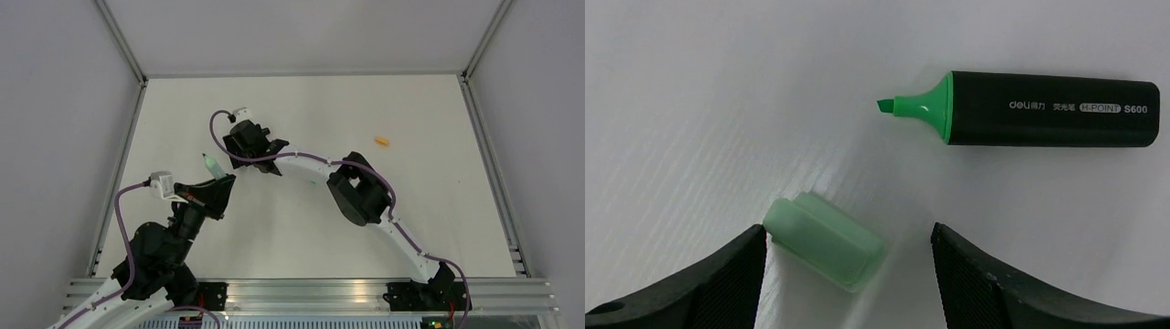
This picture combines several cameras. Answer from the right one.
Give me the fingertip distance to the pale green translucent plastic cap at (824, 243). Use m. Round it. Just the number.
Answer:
0.01
